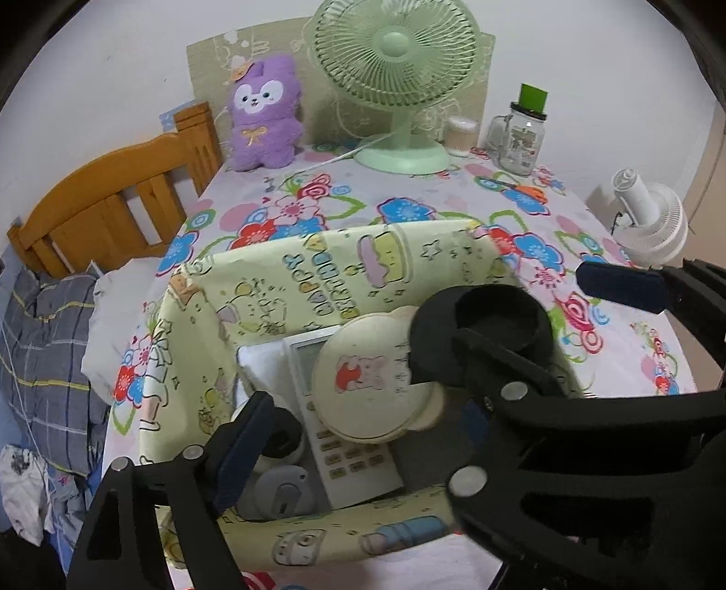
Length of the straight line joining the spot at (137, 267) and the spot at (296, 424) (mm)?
About 460 mm, straight-line.
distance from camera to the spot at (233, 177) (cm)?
Estimated at 43.7 cm.
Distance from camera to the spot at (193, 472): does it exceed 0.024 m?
yes
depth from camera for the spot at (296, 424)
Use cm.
About 14.9 cm.
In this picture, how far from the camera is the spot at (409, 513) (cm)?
Approximately 7.7 cm.
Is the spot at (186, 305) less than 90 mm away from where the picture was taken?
no
